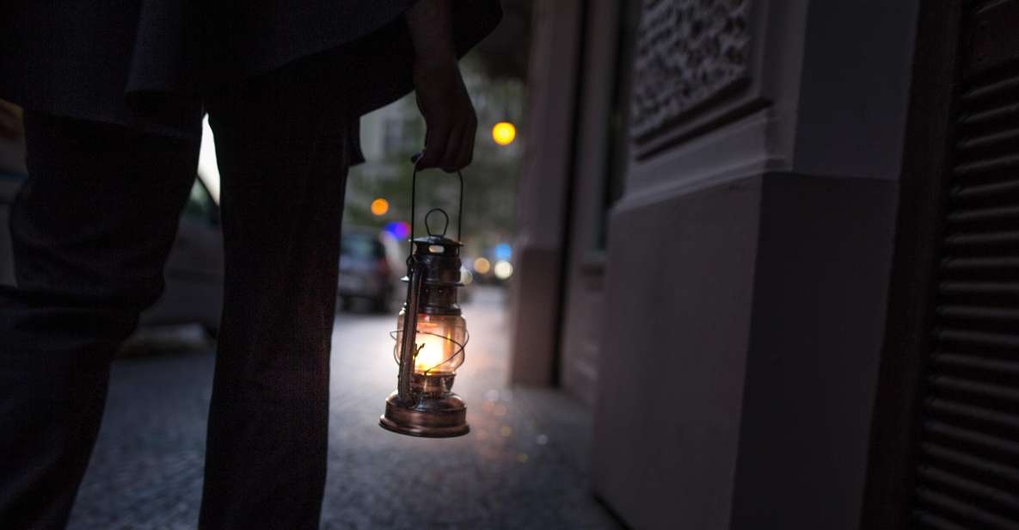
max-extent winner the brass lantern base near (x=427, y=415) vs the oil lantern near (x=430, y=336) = oil lantern
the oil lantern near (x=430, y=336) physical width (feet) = 0.3
